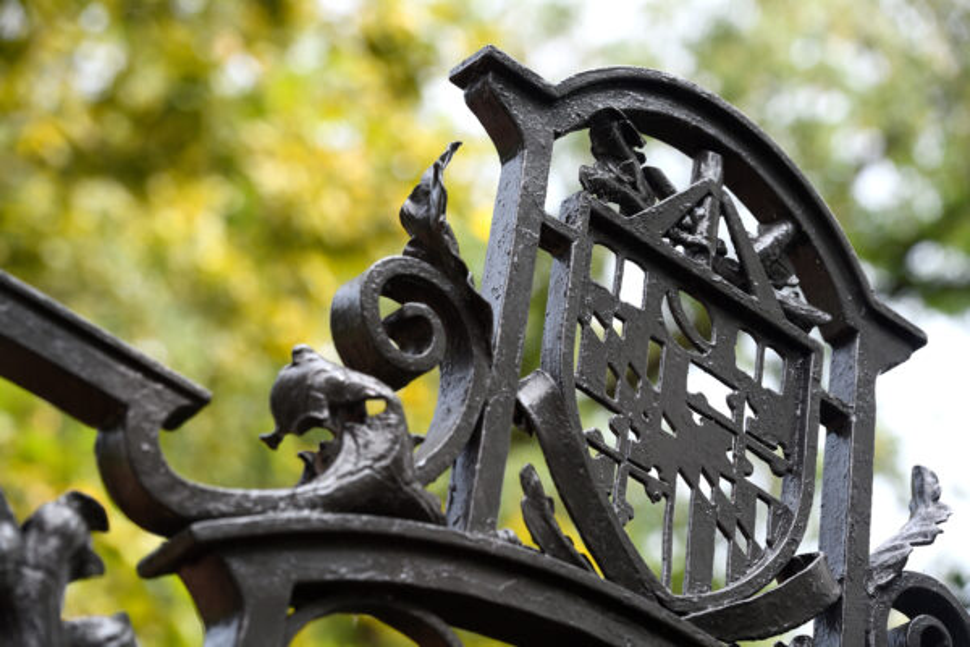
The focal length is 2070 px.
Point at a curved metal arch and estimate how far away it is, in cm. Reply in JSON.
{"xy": [687, 135], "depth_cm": 215.3}
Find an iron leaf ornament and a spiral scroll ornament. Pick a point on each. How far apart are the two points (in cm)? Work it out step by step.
Iron leaf ornament: pixel (438, 232), depth ≈ 184.3 cm
Spiral scroll ornament: pixel (421, 324), depth ≈ 183.8 cm
Difference across the image ≈ 8.4 cm
Depth difference = 184.3 − 183.8 = 0.5 cm
Straight-line distance = √(difference across the image² + depth difference²) = √(8.4² + 0.5²) = 8.4 cm
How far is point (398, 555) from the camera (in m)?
1.71
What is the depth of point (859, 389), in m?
2.23
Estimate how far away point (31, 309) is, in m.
1.62
